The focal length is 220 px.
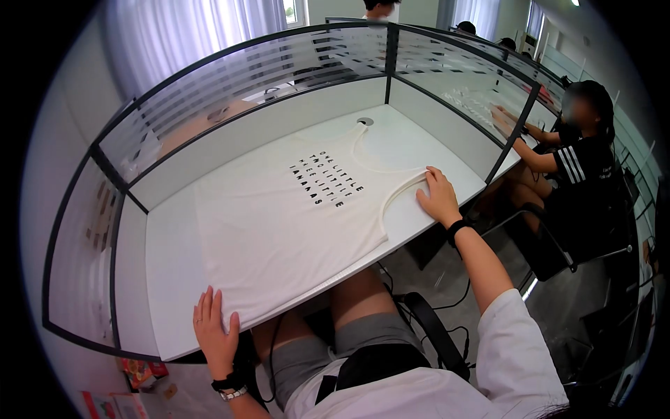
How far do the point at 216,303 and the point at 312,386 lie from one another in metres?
0.278

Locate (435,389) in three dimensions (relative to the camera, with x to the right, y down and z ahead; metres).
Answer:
(0.146, 0.273, 0.255)

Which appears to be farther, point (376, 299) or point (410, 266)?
point (410, 266)

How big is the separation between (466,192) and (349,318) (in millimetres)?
472

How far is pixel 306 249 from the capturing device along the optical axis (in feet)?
1.421

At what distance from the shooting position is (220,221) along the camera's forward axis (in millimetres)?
463

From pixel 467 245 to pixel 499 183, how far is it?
2.487 ft

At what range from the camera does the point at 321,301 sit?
0.626 meters

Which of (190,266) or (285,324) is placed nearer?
(190,266)

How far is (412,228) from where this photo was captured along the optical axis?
18.09 inches

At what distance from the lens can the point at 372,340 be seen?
1.548 feet

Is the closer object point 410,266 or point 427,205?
point 427,205

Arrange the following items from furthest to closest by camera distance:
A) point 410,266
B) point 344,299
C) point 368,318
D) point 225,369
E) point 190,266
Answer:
point 410,266 > point 344,299 > point 368,318 > point 190,266 > point 225,369

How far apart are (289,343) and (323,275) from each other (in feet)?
0.813

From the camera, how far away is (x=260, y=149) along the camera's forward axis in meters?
0.601

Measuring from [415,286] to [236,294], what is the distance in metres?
1.073

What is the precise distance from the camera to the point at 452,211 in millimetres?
430

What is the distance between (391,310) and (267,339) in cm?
34.3

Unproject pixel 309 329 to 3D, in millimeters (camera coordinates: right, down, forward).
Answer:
(-110, 307, 570)

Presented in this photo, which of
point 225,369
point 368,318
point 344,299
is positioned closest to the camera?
point 225,369

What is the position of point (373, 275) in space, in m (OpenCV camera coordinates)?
(0.078, 0.152, 0.623)

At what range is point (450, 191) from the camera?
48.0cm

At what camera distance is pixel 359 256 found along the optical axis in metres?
0.426
